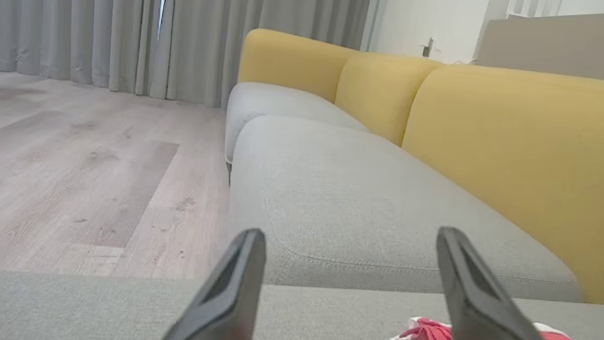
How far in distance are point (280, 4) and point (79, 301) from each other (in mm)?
3387

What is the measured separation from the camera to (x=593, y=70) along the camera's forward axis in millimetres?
1197

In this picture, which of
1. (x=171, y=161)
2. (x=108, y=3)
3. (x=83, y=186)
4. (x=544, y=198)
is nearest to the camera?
(x=544, y=198)

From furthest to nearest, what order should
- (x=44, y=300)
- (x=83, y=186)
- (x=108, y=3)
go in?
(x=108, y=3), (x=83, y=186), (x=44, y=300)

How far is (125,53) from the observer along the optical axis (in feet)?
11.077

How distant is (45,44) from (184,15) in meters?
0.976

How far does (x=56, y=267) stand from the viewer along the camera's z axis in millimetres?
1036

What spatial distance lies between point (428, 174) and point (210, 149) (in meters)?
1.464

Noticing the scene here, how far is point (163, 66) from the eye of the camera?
3.444 meters

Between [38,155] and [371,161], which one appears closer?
[371,161]

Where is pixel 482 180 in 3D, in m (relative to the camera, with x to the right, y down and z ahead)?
(0.468, 0.027, 1.099)

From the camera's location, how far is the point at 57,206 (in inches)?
52.97

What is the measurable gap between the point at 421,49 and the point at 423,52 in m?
0.019

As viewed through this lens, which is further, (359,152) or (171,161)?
(171,161)

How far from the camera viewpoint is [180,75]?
3.491m

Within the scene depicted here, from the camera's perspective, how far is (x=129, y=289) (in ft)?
1.257

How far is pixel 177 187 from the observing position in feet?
5.607

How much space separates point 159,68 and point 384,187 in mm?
2957

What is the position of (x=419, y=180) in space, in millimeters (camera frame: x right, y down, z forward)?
(273, 25, 998)

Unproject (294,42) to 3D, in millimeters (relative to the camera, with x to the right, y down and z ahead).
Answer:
(-40, -762, 2729)

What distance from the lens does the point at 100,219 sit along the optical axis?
1319 millimetres

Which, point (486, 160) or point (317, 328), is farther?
point (486, 160)

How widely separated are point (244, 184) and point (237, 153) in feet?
1.135
